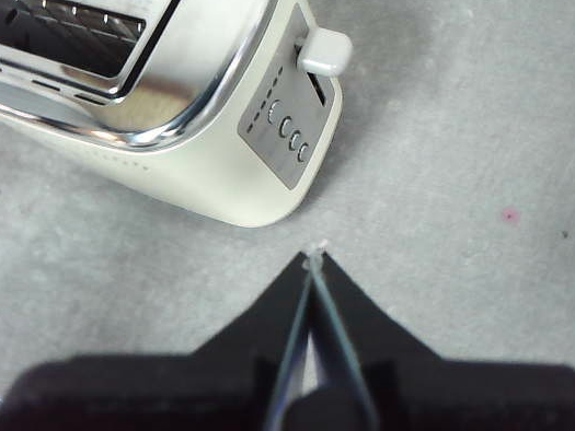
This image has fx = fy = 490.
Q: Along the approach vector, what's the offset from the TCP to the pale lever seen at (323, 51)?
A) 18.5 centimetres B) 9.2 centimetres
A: A
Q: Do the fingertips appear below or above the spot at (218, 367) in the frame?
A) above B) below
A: A
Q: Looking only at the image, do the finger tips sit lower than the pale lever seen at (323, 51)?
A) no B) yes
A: B
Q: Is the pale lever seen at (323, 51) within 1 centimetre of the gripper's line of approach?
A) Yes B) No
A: B
